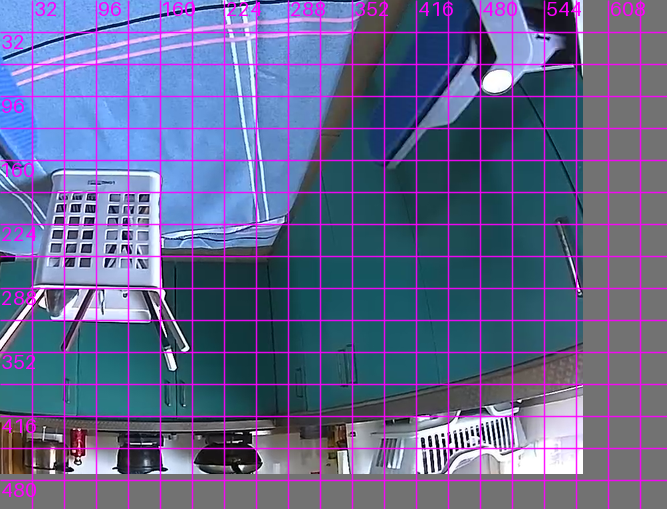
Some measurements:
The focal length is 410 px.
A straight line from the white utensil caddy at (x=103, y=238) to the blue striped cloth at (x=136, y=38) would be 8.6 in long.
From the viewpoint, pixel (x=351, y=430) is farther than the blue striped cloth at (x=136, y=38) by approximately 32.6 in.
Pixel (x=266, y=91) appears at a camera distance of 15.0 in.
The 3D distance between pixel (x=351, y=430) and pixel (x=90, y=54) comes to 45.7 in.
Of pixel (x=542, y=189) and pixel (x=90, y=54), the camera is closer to pixel (x=90, y=54).
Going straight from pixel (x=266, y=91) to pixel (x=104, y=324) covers 58.4 in.
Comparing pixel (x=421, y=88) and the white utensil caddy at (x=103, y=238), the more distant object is the white utensil caddy at (x=103, y=238).
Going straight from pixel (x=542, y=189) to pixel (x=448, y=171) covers 8.5 in.
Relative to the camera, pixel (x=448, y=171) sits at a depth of 26.4 in.
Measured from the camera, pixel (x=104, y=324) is 61.2 in away.
